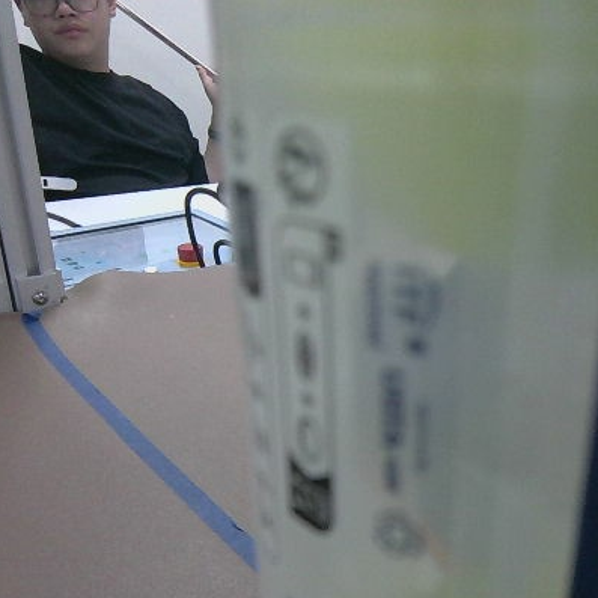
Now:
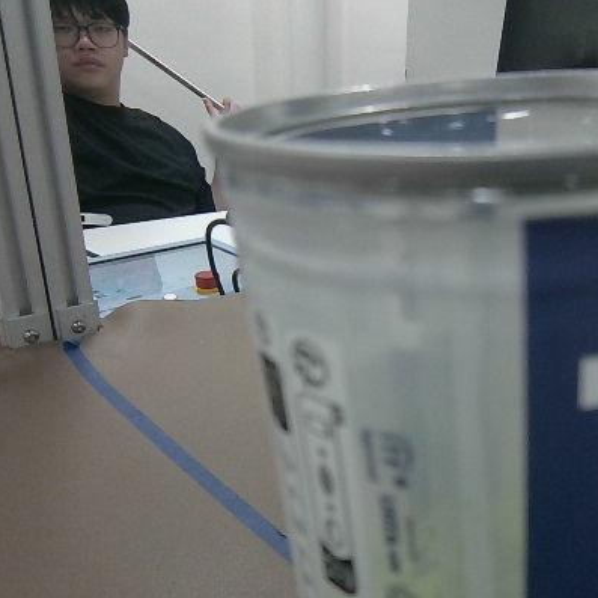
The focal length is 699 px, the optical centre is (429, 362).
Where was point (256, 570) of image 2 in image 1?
[206, 566]
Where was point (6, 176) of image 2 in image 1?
out of view
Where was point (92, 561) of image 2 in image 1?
[26, 553]
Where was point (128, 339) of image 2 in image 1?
[93, 312]
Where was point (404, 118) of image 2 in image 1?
hidden
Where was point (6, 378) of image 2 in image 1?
out of view
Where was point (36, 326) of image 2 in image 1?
out of view
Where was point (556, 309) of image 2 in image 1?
moved
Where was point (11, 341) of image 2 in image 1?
out of view
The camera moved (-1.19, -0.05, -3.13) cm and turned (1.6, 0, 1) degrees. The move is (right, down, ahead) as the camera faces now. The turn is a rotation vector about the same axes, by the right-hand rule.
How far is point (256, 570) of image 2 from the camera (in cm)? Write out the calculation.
Match in image 1: (206, 566)
Lens distortion: small
Corrected for the turn = (206, 566) rotated by (-1.6, 0, -1) degrees = (208, 591)
Shift in x = 208 - 256 = -48 px
Pixels from centre = 208 - 429 = -221 px
Depth = (focal length · move right - pixels from centre · move ahead) / shift = (699 · (-1.19) - (-221) · (-3.13)) / (-48) = (-831.81 - 691.73) / (-48) = -1523.54 / (-48) = 31.7 cm
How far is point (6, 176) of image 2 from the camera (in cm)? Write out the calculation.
Match in image 1: out of view, so can't triangulate
Depth by eye ≈ 46.1 cm
